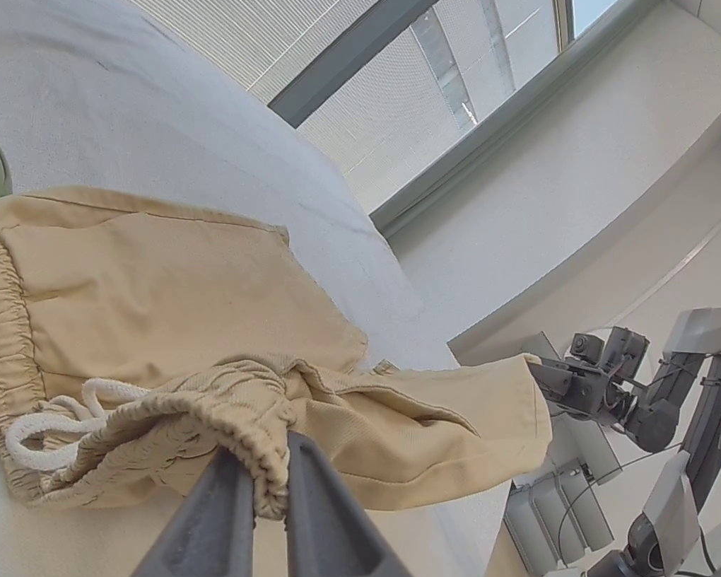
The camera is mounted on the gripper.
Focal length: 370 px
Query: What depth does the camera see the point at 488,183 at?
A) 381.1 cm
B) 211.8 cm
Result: B
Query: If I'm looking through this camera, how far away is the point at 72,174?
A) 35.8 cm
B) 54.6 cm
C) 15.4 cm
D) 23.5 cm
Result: D
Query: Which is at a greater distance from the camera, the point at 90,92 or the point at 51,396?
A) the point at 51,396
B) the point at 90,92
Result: B
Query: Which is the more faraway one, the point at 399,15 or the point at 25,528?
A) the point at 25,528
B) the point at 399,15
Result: B
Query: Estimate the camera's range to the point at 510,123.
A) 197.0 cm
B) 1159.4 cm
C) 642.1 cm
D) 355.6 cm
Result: A
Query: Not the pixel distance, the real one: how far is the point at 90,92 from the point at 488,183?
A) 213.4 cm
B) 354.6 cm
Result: A
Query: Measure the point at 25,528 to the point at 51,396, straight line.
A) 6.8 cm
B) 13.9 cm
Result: A
